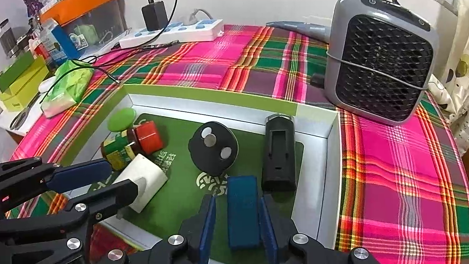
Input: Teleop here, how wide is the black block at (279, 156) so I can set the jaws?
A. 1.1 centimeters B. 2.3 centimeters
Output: B.
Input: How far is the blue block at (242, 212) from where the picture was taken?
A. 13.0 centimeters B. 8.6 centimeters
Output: A.
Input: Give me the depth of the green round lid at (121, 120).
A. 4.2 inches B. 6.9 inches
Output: B.
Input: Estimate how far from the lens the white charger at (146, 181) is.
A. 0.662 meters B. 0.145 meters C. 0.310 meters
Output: B.
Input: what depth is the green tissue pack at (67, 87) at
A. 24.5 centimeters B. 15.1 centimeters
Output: A.
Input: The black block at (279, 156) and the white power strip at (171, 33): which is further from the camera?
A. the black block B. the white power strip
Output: B.
